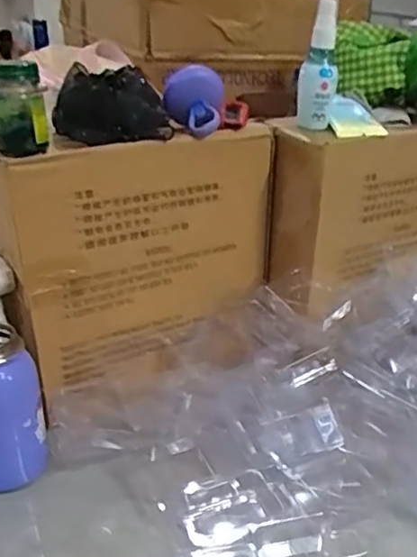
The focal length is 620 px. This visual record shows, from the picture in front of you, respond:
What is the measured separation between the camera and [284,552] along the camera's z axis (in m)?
0.475

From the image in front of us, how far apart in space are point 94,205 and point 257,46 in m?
0.410

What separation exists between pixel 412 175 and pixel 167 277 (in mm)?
306

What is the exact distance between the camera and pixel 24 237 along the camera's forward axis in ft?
1.821

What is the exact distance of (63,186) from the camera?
56.1 cm

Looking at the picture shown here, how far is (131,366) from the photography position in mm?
672

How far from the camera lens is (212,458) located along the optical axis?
581 mm

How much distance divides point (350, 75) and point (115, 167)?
34.7 centimetres

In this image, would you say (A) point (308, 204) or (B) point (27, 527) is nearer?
(B) point (27, 527)

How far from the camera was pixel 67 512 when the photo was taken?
528 mm

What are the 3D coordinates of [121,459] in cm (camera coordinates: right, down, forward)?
(-8.5, 17.4, 58.2)

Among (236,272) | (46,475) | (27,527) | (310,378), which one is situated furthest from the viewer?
(236,272)

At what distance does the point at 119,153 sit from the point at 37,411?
0.795 ft

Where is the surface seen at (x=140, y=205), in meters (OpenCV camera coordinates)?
(-0.064, -0.067, 0.617)

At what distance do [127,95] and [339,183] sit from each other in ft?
0.748

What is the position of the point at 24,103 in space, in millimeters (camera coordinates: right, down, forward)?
(-148, -137, 544)

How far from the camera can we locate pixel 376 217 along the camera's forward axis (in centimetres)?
72.0

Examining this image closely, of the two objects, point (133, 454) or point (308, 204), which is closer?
point (133, 454)

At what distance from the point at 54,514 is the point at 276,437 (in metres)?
0.227

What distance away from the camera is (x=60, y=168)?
0.559 meters

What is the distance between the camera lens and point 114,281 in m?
0.627

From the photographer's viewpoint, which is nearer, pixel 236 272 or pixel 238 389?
pixel 238 389

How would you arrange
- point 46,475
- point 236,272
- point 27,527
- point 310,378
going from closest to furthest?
point 27,527, point 46,475, point 310,378, point 236,272
